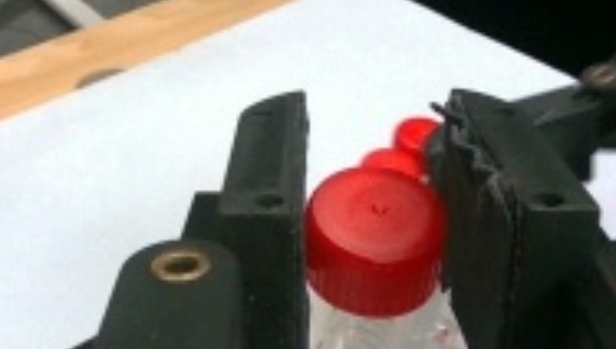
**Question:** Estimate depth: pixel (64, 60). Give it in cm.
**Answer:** 53.5cm.

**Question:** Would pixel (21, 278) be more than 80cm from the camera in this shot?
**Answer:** No.

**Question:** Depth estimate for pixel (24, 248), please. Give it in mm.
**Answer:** 367mm.

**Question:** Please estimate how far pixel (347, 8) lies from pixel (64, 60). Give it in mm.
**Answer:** 229mm.

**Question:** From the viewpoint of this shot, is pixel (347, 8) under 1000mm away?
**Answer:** Yes.

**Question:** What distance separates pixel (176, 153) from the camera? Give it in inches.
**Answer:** 17.0in.

